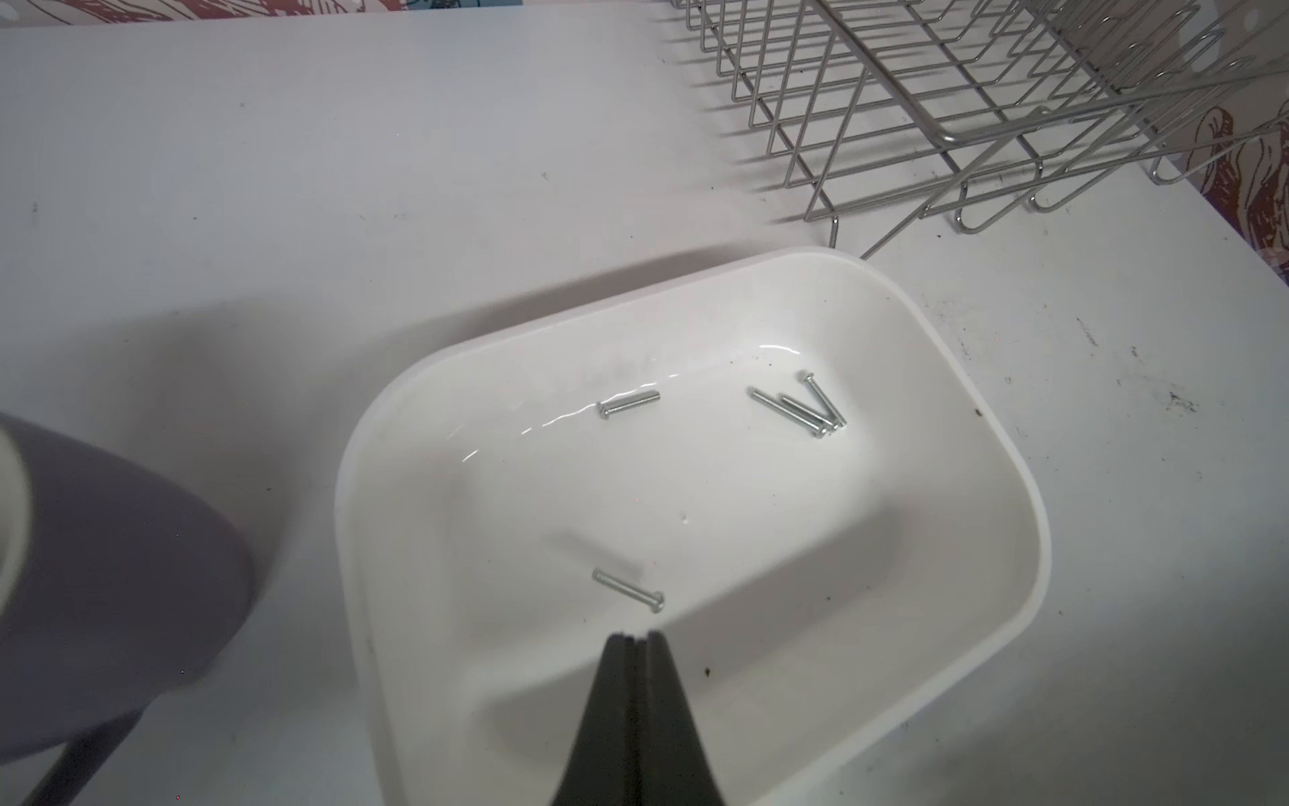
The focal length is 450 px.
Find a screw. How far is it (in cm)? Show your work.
Location: (601, 577)
Edges: (594, 568), (662, 605)
Span in the image = sqrt((662 - 594)^2 + (605 - 568)^2) = 77 px
Real span ≈ 3.4 cm
Depth = focal length * real span / span in the image = 450 * 3.4 / 77 = 19.9 cm
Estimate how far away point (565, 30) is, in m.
0.359
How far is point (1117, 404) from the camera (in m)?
0.288
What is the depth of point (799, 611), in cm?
21.0
